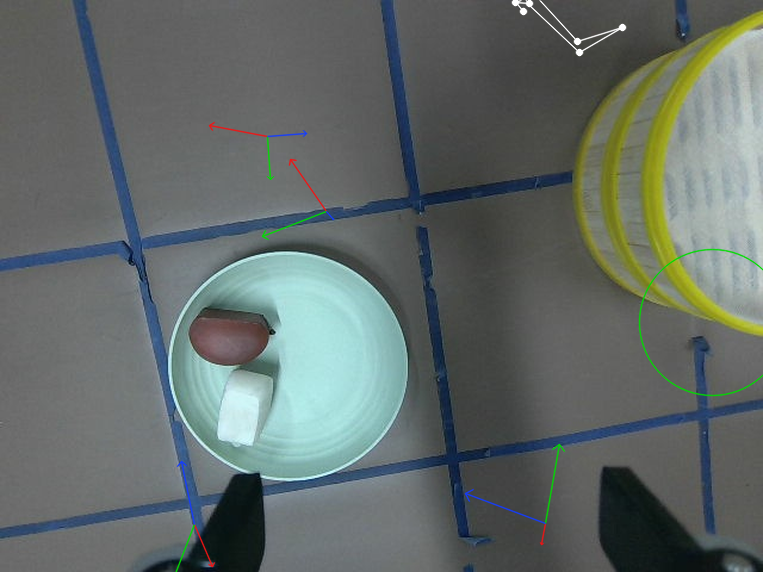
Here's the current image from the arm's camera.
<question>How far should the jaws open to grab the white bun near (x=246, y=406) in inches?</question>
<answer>About 1.5 in</answer>
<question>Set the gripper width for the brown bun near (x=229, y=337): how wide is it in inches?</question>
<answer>About 2.5 in</answer>
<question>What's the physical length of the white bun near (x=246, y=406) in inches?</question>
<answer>About 2.5 in</answer>
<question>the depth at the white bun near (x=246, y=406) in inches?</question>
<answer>About 17.8 in</answer>
